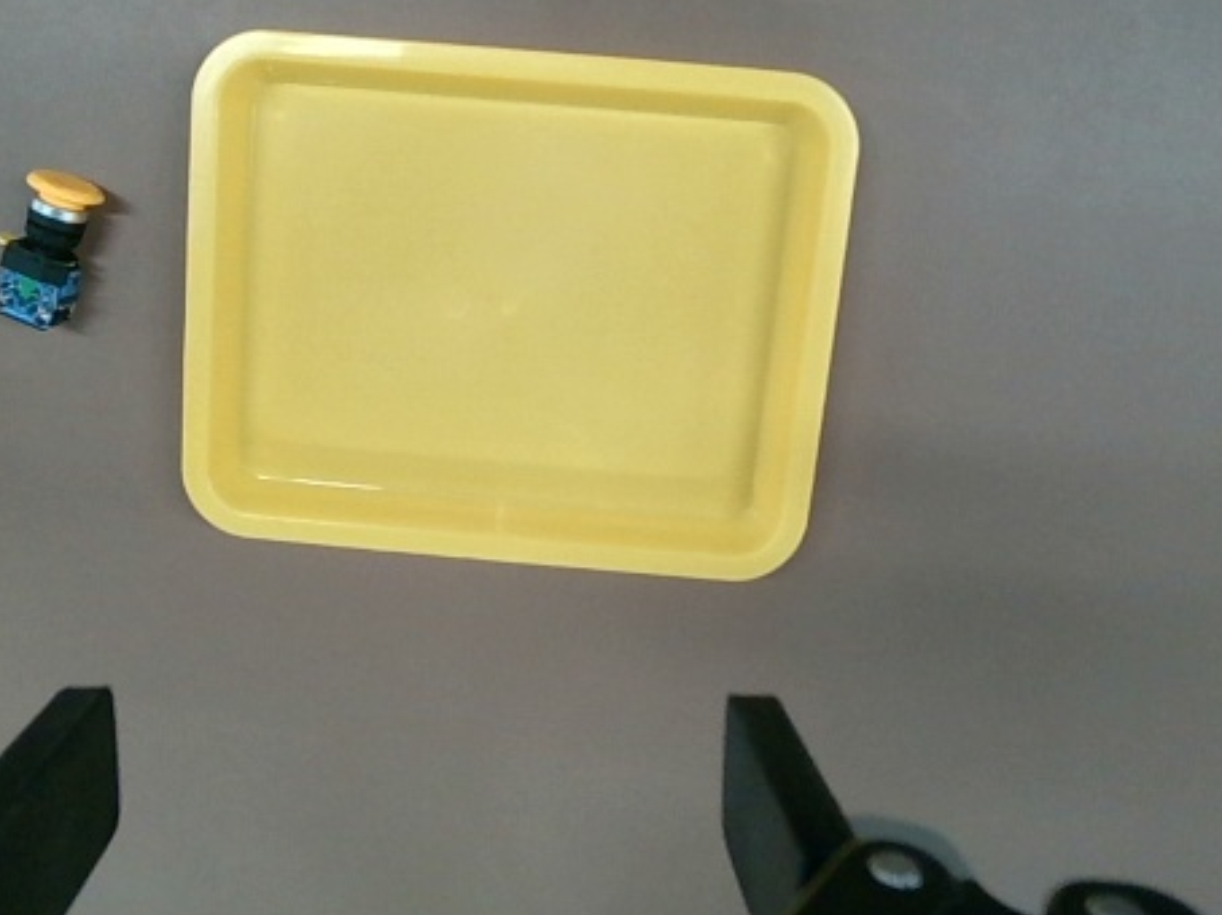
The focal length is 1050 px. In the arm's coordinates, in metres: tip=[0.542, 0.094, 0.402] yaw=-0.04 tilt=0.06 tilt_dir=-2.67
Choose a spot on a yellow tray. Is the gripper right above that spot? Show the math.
Yellow tray: pixel (510, 308)
Spot straight below the gripper: (512, 342)
Gap right in the image ≈ -0.002 m
Gap up in the image ≈ 0.018 m
Image right, in the arm's axes = (cos(yaw), sin(yaw)) = (cos(-0.04), sin(-0.04)) = (0.999, -0.040)
Image up, in the arm's axes = (-sin(yaw), cos(yaw)) = (0.040, 0.999)
Move = gap right × image right + gap up × image up = -0.002 × (0.999, -0.040) + 0.018 × (0.040, 0.999) = (-0.001, 0.018) m
New position = tip + move = (0.542, 0.094) + (-0.001, 0.018) = (0.541, 0.112) m
Distance to move = √((-0.001)² + 0.018²) = 0.018 m
Lined up (within 0.02 m)? 0.018 < 0.02, so yes
